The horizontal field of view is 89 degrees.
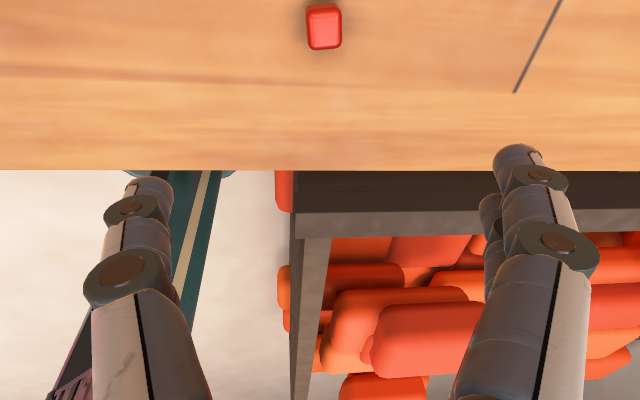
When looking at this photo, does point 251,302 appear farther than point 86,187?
Yes

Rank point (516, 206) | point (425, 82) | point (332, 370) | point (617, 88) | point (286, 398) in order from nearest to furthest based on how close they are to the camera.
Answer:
point (516, 206)
point (425, 82)
point (617, 88)
point (332, 370)
point (286, 398)

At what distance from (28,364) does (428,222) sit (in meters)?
3.113

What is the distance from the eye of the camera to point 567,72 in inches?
12.57

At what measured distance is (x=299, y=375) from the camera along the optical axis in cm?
104.0

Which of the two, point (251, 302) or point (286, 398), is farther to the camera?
point (286, 398)

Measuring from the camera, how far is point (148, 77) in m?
0.286

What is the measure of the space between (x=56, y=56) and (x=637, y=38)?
51.1cm

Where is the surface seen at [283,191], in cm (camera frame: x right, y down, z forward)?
(-12.7, -3.0, 113.8)

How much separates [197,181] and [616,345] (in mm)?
1793

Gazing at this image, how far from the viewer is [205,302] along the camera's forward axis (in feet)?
6.541

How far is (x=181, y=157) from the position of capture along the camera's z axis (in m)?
0.346

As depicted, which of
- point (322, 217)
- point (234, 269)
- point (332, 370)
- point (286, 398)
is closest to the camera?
point (322, 217)

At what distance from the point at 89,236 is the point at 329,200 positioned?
4.852 feet

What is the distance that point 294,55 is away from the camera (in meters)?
0.285

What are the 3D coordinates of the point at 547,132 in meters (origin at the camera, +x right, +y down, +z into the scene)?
(0.255, -0.076, 0.367)

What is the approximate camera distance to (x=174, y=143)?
333 mm

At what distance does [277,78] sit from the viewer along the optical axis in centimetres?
29.7

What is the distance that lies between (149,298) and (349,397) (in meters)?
1.611

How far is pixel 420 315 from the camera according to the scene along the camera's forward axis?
96.7 cm

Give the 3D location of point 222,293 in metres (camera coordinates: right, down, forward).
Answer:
(-0.578, 0.554, 1.943)

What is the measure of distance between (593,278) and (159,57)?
1549mm

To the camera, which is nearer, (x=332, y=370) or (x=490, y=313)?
(x=490, y=313)
